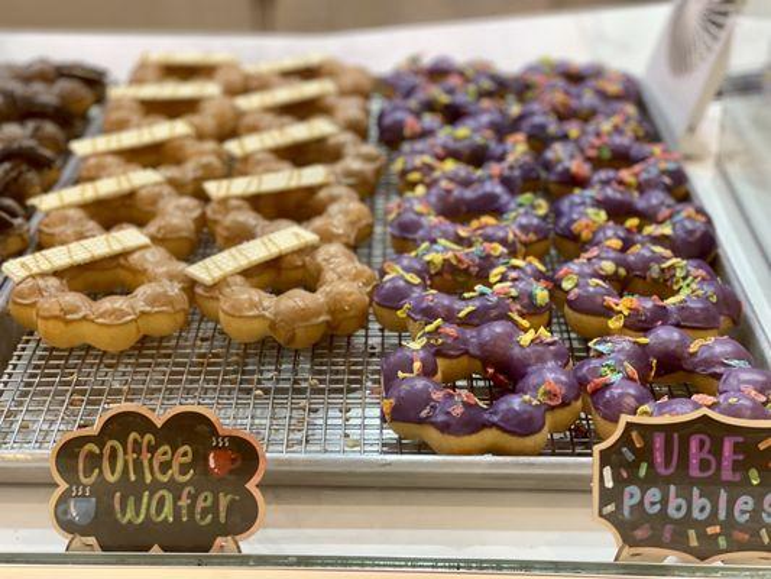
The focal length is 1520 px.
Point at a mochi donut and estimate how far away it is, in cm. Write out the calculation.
Position in the image: (459, 410)
Edges: (384, 388), (579, 390)
Size in pixels = √((579 − 384)² + (390 − 388)²) = 195 px
Physical size ≈ 8.5 cm
Distance from the camera = focal length × physical size ÷ size in pixels = 1520 × 8.5 ÷ 195 = 66.3 cm
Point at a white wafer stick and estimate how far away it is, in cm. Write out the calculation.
Position in the image: (96, 190)
Edges: (31, 204), (162, 175)
Size in pixels = √((162 − 31)² + (204 − 175)²) = 134 px
Physical size ≈ 7.4 cm
Distance from the camera = focal length × physical size ÷ size in pixels = 1520 × 7.4 ÷ 134 = 83.9 cm
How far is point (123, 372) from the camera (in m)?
0.73
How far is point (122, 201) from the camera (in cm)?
84.8
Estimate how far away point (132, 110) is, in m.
0.95
